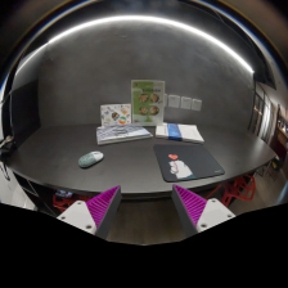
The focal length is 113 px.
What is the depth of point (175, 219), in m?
1.095
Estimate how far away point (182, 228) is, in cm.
97.3
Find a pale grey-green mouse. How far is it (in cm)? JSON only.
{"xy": [90, 159], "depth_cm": 38.6}
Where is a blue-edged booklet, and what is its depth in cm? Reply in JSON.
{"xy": [179, 131], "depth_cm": 68.3}
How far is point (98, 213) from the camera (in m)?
0.088
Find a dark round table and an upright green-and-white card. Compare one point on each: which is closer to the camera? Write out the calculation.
Dark round table: pixel (64, 148), depth ≈ 46.8 cm
Upright green-and-white card: pixel (148, 102), depth ≈ 69.6 cm
Compare the depths: 46.8 < 69.6
Closer to the camera: dark round table
